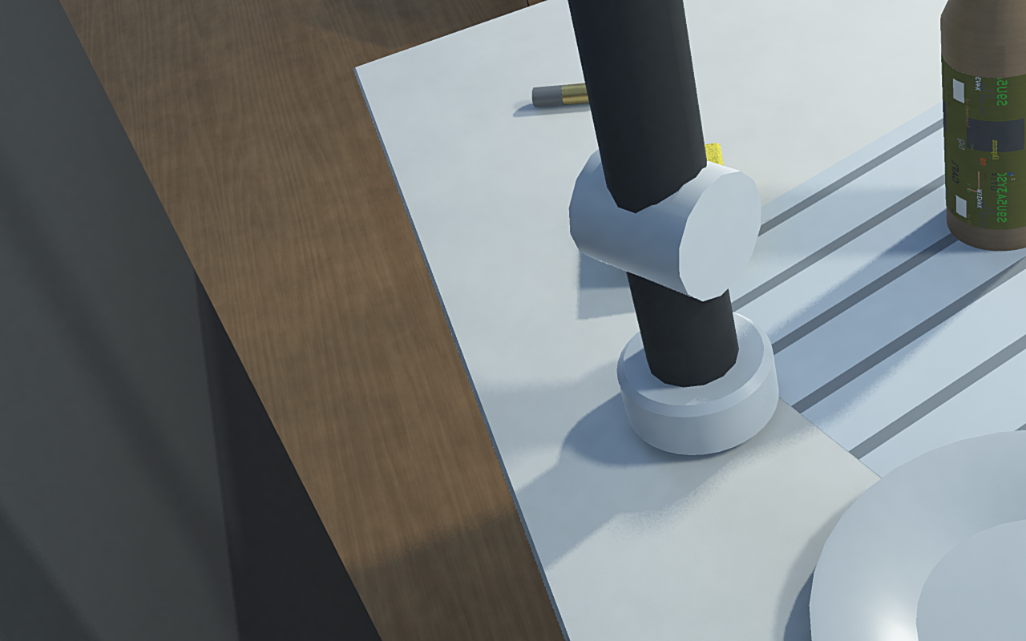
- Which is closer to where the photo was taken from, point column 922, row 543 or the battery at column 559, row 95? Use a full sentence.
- Of the two, point column 922, row 543 and the battery at column 559, row 95, the one nearest the camera is point column 922, row 543.
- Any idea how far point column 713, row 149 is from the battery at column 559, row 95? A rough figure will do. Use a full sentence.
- Measured point to point, point column 713, row 149 and the battery at column 559, row 95 are 0.17 m apart.
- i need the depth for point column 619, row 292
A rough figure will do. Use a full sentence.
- Measured from the camera, point column 619, row 292 is 0.77 m away.
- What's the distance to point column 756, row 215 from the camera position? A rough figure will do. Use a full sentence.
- Point column 756, row 215 appears at a camera distance of 0.60 m.
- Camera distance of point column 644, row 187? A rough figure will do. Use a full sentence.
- Point column 644, row 187 has a depth from the camera of 0.57 m.
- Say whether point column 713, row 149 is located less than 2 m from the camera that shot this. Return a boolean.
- true
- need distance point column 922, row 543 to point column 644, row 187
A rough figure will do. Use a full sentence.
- The vector from point column 922, row 543 to point column 644, row 187 has a length of 0.20 m.
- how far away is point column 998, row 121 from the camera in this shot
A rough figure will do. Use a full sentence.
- Point column 998, row 121 appears at a camera distance of 0.66 m.
